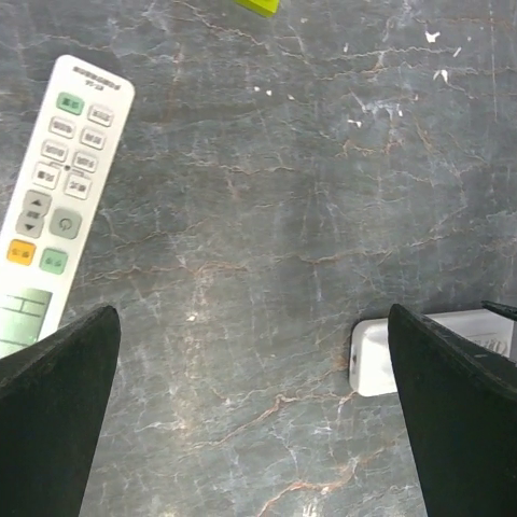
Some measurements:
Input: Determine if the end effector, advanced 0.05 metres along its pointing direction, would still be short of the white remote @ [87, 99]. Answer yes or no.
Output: Yes.
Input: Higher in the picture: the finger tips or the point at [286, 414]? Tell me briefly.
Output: The finger tips are higher in the picture.
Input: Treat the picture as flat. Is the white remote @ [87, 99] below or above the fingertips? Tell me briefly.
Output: In the picture, the white remote @ [87, 99] is above the fingertips.
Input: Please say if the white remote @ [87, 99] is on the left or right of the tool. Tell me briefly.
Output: Left, as far as I can tell.
